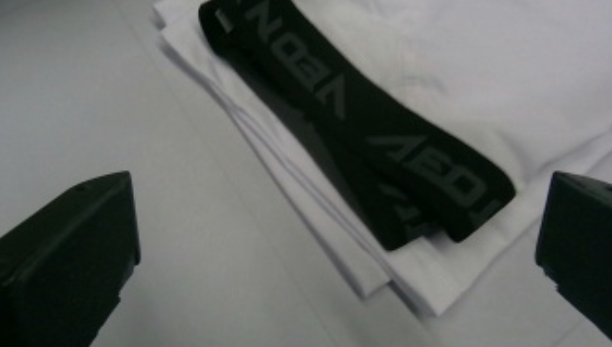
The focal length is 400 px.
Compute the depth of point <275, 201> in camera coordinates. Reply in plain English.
That's 7.1 in.
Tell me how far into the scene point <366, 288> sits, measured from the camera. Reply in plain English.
Looks like 6.3 in.
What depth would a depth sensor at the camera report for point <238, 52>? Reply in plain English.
Close to 8.0 in.
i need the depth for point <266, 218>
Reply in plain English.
Somewhere near 7.0 in.
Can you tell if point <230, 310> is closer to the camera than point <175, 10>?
yes
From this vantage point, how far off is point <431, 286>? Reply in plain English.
Maybe 6.1 in.
